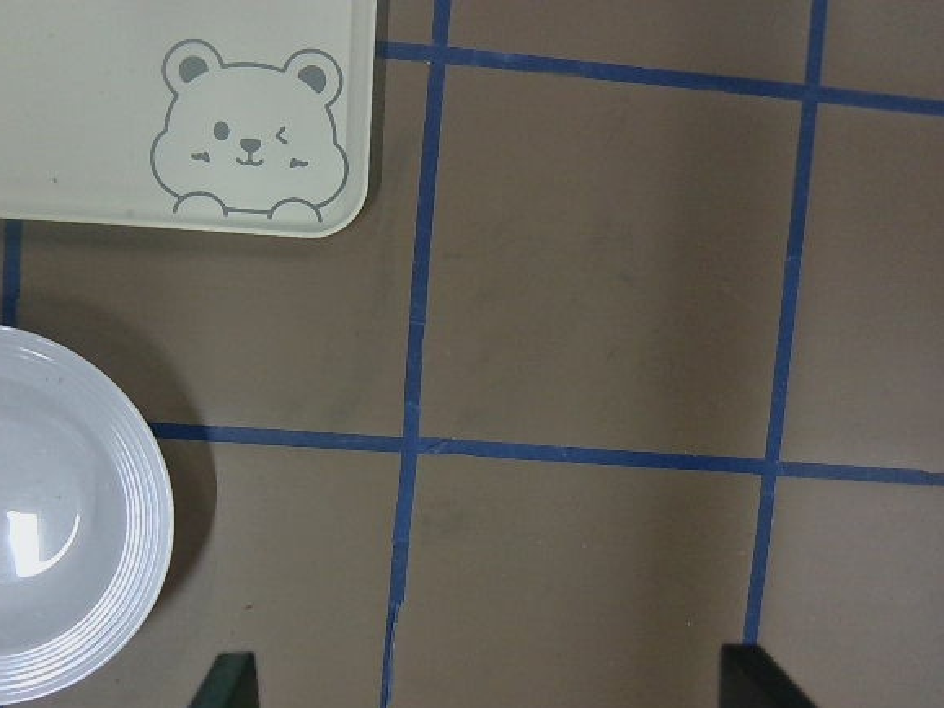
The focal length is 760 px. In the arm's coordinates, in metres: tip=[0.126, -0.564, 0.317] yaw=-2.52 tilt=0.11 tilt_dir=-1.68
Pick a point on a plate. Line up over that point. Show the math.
Plate: pixel (38, 504)
Where the gripper would land: (409, 470)
Gap right in the image ≈ -0.226 m
Gap up in the image ≈ -0.014 m
Image right, in the arm's axes = (cos(yaw), sin(yaw)) = (cos(-2.52), sin(-2.52)) = (-0.813, -0.582)
Image up, in the arm's axes = (-sin(yaw), cos(yaw)) = (0.582, -0.813)
Move = gap right · image right + gap up · image up = -0.226 · (-0.813, -0.582) + (-0.014) · (0.582, -0.813) = (0.176, 0.143) m
New position = tip + move = (0.126, -0.564) + (0.176, 0.143) = (0.302, -0.421) m
Distance to move = √(0.176² + 0.143²) = 0.227 m
Lined up before the move (within 0.02 m)? 0.227 ≥ 0.02, so no
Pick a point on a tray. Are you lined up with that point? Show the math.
Tray: pixel (216, 115)
Where the gripper would land: (409, 470)
Gap right in the image ≈ -0.111 m
Gap up in the image ≈ 0.216 m
Image right, in the arm's axes = (cos(yaw), sin(yaw)) = (cos(-2.52), sin(-2.52)) = (-0.813, -0.582)
Image up, in the arm's axes = (-sin(yaw), cos(yaw)) = (0.582, -0.813)
Move = gap right · image right + gap up · image up = -0.111 · (-0.813, -0.582) + 0.216 · (0.582, -0.813) = (0.216, -0.111) m
New position = tip + move = (0.126, -0.564) + (0.216, -0.111) = (0.342, -0.675) m
Distance to move = √(0.216² + (-0.111)²) = 0.243 m
Lined up (within 0.02 m)? 0.243 ≥ 0.02, so no
